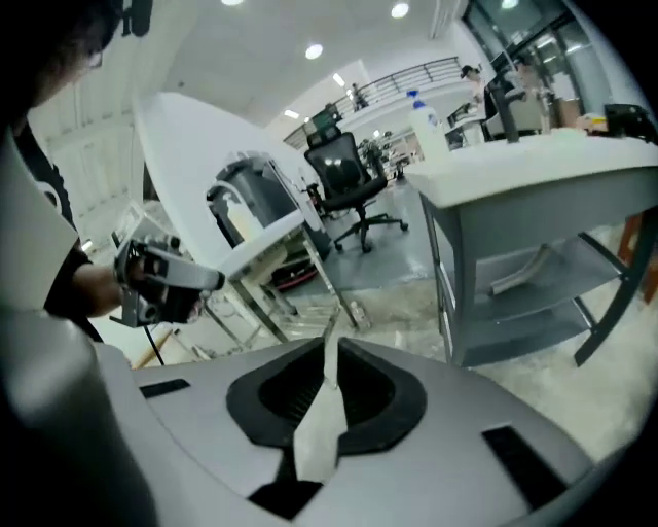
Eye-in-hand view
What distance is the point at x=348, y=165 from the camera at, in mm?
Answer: 1333 mm
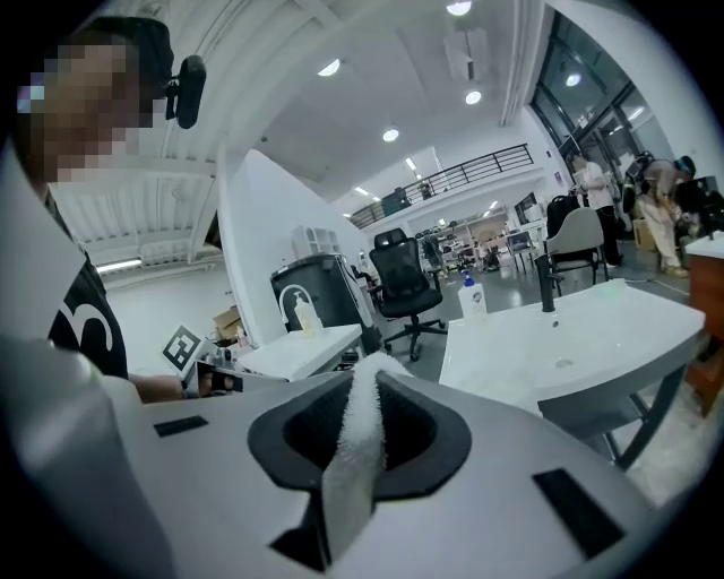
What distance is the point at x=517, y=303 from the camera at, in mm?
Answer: 1509 mm
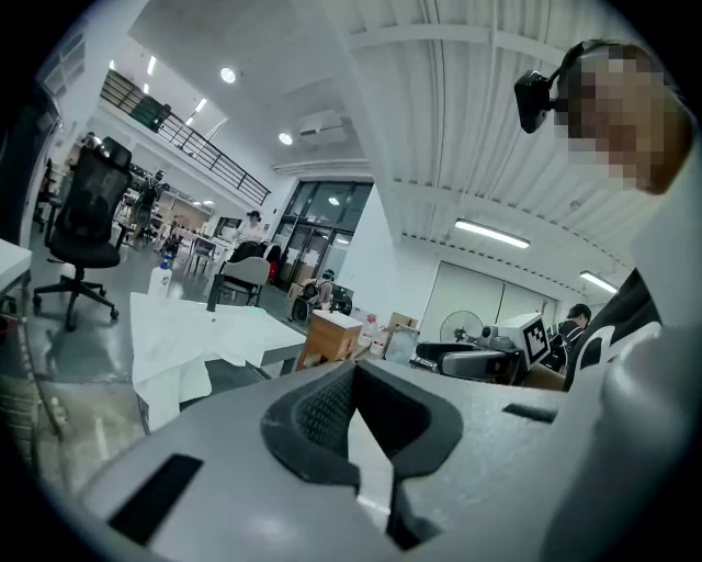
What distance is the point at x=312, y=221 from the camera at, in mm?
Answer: 5541 mm
